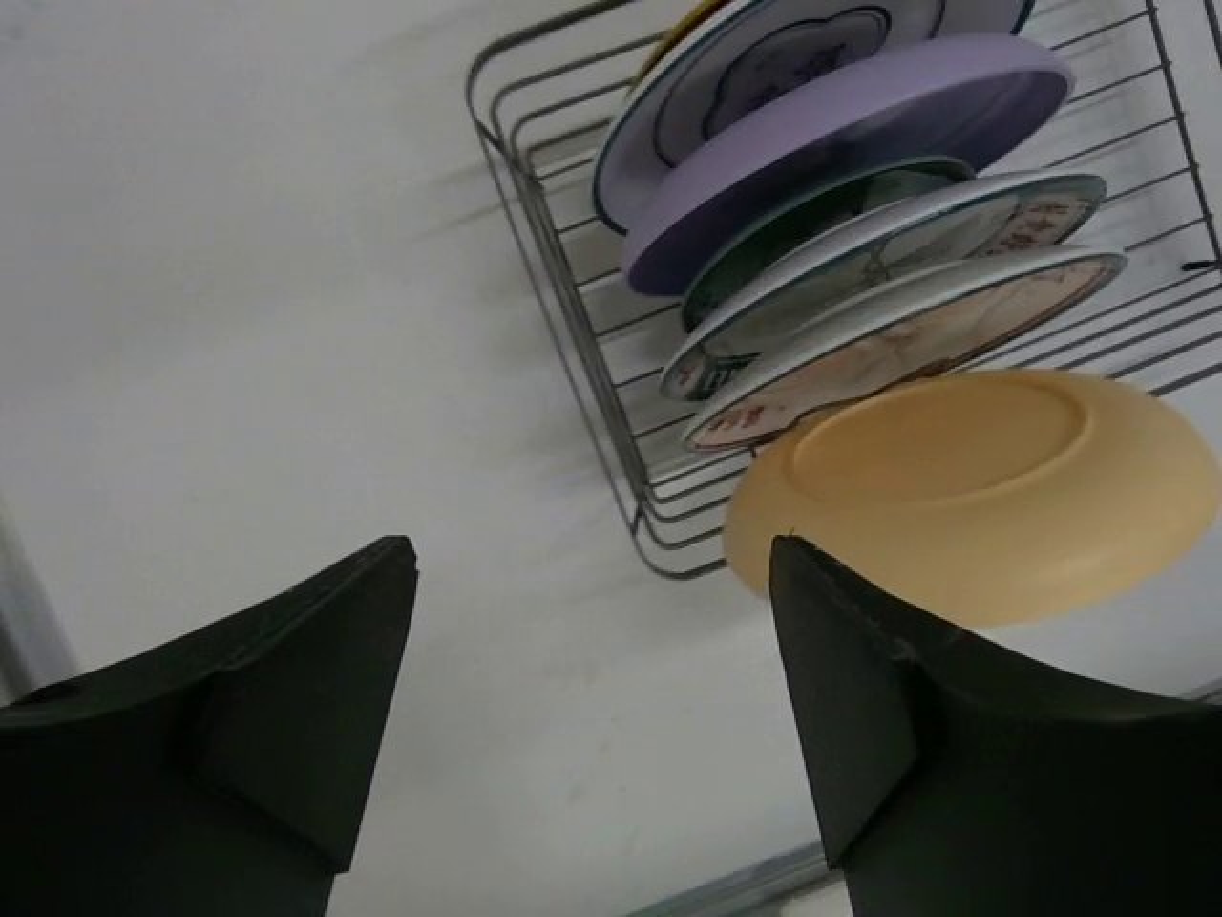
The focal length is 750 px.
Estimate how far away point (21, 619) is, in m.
0.432
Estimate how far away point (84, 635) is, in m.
0.435
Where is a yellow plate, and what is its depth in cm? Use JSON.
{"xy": [1016, 495], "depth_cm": 26.5}
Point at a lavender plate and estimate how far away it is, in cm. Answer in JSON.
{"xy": [965, 96], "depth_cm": 25.2}
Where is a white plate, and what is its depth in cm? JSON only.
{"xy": [909, 348], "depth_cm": 33.6}
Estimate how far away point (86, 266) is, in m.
0.413
